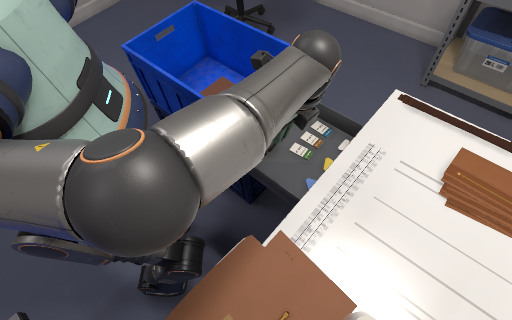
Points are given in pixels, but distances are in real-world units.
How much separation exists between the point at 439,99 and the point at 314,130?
1268 mm

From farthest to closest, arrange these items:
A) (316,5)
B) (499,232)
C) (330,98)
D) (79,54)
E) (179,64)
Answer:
1. (316,5)
2. (330,98)
3. (179,64)
4. (499,232)
5. (79,54)

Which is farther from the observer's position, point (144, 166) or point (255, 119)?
point (255, 119)

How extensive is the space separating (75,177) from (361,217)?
0.530 metres

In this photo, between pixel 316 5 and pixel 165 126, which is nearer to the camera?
pixel 165 126

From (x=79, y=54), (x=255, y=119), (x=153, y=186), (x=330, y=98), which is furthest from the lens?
(x=330, y=98)

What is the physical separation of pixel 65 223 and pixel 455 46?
86.91 inches

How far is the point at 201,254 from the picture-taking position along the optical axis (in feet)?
3.039

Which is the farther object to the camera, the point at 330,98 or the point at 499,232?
the point at 330,98

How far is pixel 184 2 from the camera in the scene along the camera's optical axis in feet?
8.179

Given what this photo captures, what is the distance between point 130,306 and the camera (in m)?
1.237

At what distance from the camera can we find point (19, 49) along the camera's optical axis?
40.0cm

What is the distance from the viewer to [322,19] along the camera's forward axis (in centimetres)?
222.7

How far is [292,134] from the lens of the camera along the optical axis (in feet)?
2.789

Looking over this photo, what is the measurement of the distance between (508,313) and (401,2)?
199.9 centimetres

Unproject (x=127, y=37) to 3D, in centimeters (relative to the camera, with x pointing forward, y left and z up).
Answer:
(227.8, 96.7, 92.1)

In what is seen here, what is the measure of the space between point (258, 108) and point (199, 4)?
125.8 cm

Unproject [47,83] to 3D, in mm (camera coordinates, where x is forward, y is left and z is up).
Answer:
(442, 304, 112)

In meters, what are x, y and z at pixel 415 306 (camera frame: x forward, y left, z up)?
(0.503, -0.265, -0.243)

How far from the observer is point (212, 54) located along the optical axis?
1.513 meters

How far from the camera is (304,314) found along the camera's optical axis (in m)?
0.506

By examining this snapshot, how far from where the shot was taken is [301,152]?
807 millimetres

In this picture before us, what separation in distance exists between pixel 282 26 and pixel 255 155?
2208 millimetres
